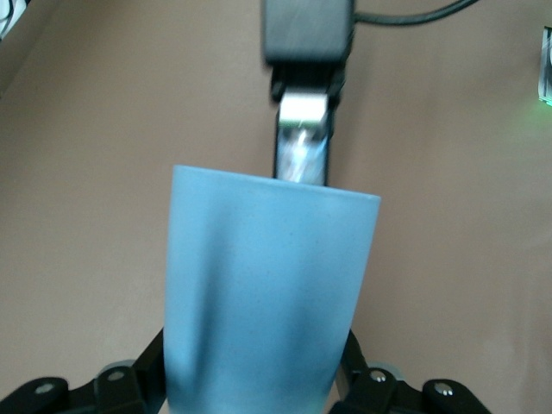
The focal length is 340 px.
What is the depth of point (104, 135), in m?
0.498
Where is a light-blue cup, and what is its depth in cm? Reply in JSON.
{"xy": [267, 256], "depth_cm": 10.8}
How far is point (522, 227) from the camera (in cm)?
56.6
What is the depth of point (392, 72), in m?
0.609
